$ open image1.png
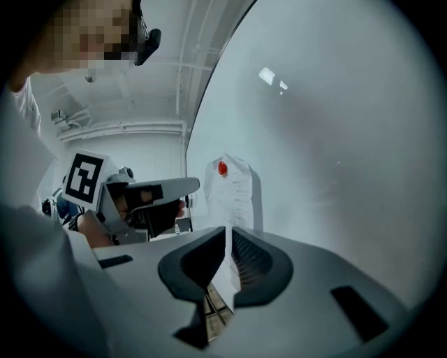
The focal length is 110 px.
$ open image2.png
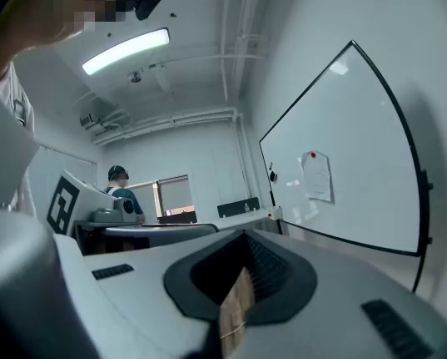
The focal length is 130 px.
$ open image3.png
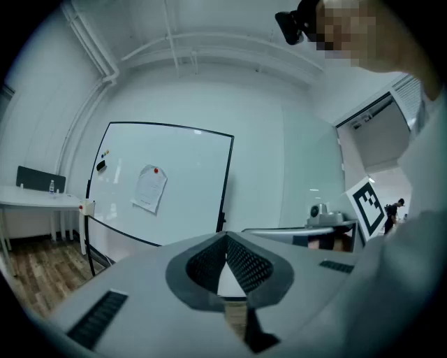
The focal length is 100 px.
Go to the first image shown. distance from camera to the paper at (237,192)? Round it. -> Roughly 18 cm.
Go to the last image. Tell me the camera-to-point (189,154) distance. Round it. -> Roughly 66 cm.
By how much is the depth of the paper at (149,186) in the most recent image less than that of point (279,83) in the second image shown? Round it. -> 50 cm.
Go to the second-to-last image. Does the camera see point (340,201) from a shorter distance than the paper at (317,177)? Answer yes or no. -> Yes.
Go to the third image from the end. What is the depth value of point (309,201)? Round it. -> Roughly 8 cm.
